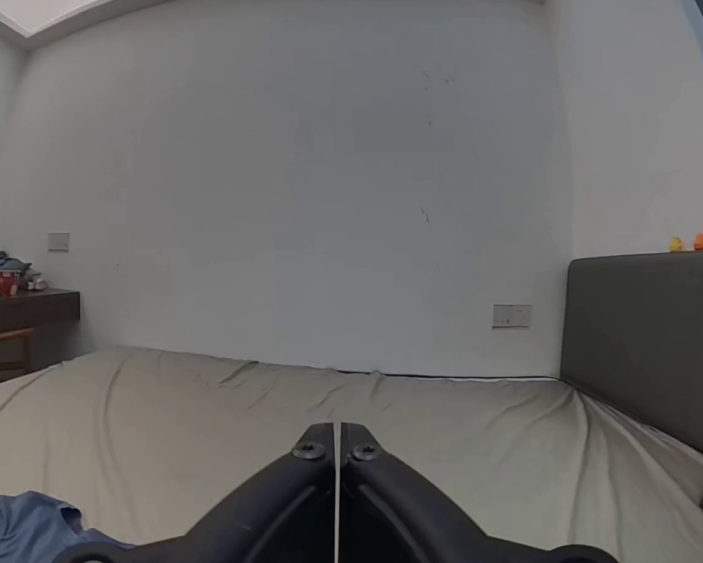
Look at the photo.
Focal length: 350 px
Report the depth value at the spot at pixel column 494, row 321. Give it in m. Answer in a sentence.
=> It's roughly 1.36 m from the lens.
How far off is the spot at pixel column 377, row 421 from the spot at pixel column 580, row 417? Give it in m. Answer in a sentence.
=> That's roughly 0.63 m.
How far back from the lens is the spot at pixel column 543, row 325? Give it in m. Tell me briefly.
=> About 1.35 m.
How much distance separates the camera from the spot at pixel column 345, row 383? Give it in m. Tell me briefly.
=> Looks like 1.24 m.
In this photo, does the spot at pixel column 422, row 353 lie less than 0.62 m from the point the shot was taken from? Write 1 for yes and 0 for no.
=> 0
Quick sanity check: the spot at pixel column 377, row 421 more than 0.56 m out from the camera? Write 1 for yes and 0 for no.
=> 1
How far away from the viewer does the spot at pixel column 580, row 417 sit? Give it in m. Tell me briefly.
=> Roughly 0.88 m from the viewpoint.
